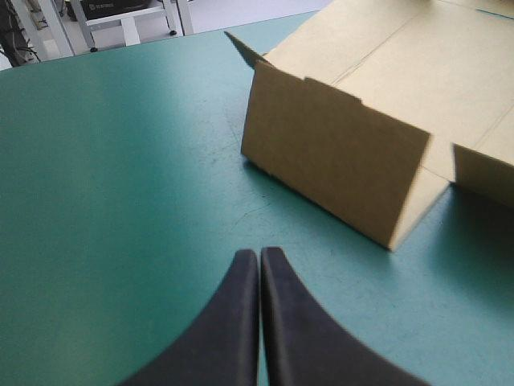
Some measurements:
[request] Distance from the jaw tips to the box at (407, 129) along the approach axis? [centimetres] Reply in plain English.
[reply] About 18.0 cm along the axis.
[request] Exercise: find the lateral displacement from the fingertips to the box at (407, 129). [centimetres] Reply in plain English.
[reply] Best guess: 11.1 cm to the right.
